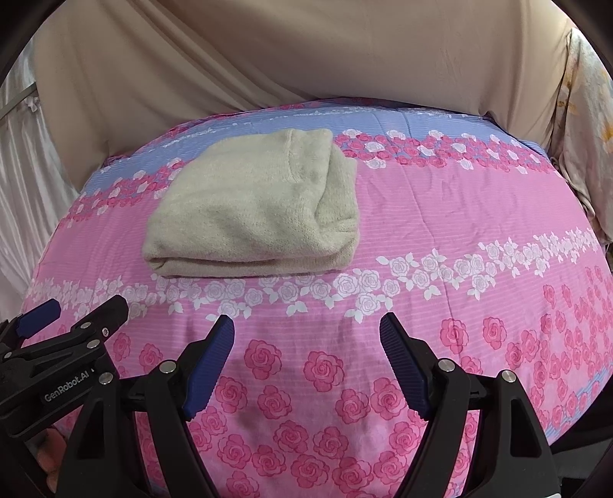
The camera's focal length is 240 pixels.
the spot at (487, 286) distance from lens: 21.5cm
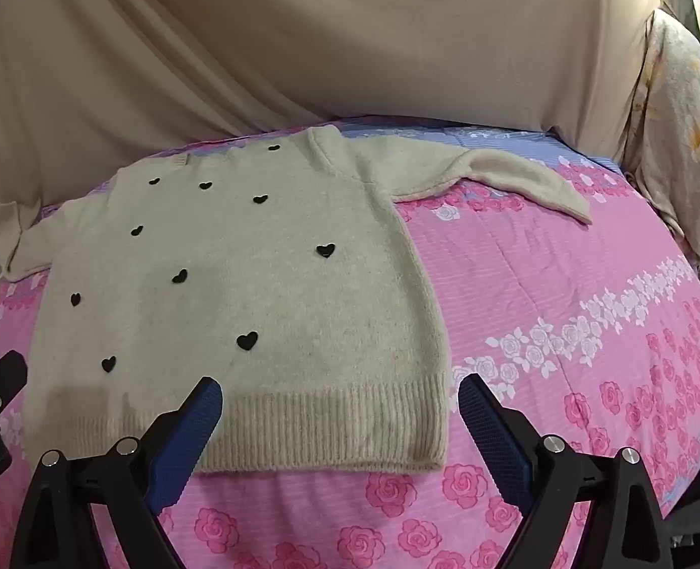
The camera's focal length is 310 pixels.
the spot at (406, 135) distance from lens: 48.8cm
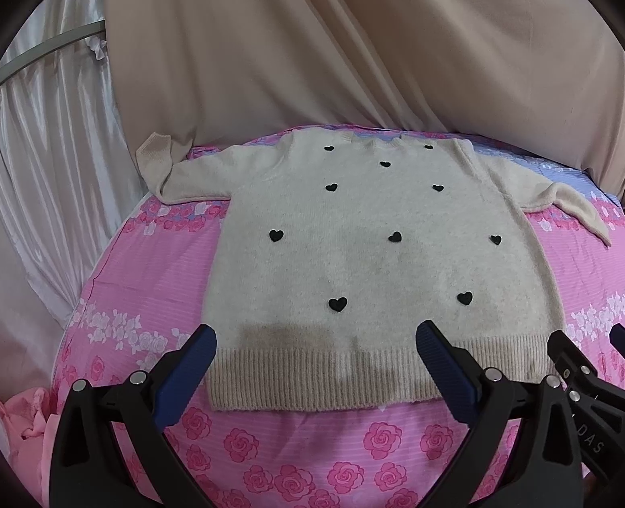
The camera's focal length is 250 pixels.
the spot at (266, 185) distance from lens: 40.7cm
